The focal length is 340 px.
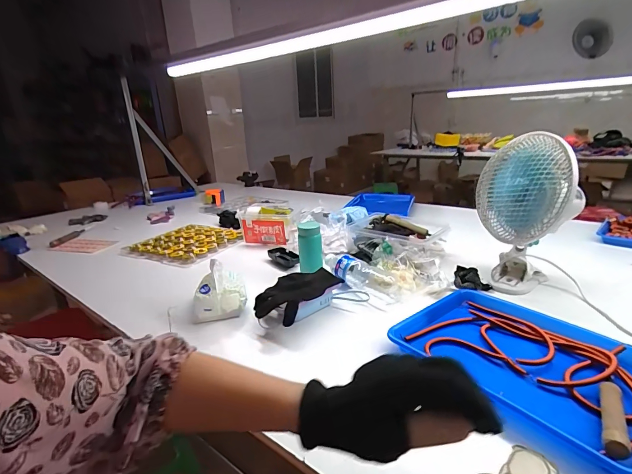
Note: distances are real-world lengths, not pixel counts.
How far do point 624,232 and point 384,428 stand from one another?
1154mm

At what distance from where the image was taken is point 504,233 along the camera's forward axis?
71.4cm

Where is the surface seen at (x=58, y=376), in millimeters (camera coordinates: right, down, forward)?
(-172, 93, 230)

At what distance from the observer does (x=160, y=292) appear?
1.04m

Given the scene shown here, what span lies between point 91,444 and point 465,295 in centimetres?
63.1

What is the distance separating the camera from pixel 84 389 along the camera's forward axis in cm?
25.0

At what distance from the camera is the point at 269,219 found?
3.488 ft

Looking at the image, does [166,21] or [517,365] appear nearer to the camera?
[517,365]

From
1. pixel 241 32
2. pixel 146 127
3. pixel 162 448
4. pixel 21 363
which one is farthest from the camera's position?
pixel 146 127

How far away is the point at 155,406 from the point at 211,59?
4.031 ft

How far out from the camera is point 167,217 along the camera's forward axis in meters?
1.44

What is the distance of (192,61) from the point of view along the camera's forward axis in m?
1.27

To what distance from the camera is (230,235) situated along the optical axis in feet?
3.79

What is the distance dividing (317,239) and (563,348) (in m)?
0.51

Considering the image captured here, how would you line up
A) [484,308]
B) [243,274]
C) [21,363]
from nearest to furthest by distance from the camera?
[21,363], [484,308], [243,274]

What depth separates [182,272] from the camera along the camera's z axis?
98.0 cm

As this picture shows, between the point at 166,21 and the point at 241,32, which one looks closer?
the point at 241,32

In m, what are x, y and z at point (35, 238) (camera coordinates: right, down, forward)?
(-0.944, 0.005, 1.161)

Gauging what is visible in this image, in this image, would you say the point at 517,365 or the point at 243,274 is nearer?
the point at 517,365

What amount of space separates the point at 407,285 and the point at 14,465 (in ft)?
2.18

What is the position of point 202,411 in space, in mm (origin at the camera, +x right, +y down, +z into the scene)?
(-101, 156, 308)

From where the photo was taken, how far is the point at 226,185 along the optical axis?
2144 mm

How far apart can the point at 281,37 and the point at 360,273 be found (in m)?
0.75
